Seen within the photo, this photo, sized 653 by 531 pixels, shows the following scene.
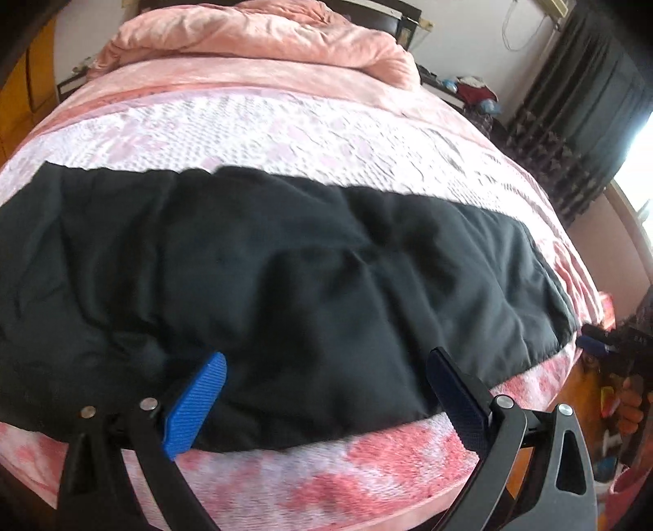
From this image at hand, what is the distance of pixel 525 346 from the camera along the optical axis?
0.568ft

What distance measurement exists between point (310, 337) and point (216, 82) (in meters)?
0.563

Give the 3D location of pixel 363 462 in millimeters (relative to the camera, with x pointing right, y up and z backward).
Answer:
(22, -104, -112)

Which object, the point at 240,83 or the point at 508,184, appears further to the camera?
the point at 508,184

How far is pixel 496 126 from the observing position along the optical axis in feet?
5.972

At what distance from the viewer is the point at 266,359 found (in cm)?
12.5

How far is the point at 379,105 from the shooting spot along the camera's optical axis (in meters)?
0.488

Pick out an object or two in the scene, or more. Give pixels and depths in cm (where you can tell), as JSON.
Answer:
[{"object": "crumpled pink quilt", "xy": [261, 36]}, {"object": "cluttered nightstand", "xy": [469, 88], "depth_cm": 136.3}]

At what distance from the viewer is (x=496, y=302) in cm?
18.4

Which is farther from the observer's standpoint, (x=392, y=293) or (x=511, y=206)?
(x=511, y=206)

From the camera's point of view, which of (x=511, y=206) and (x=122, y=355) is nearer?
(x=122, y=355)

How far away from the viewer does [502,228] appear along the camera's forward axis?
25.8cm

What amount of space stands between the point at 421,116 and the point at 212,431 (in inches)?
29.73

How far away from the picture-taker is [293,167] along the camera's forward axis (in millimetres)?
259

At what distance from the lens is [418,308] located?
0.160m

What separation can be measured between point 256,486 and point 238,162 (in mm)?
285

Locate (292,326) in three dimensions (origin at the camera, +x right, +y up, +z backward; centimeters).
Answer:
(-1.7, -2.7, -13.4)

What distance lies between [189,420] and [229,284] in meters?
0.082
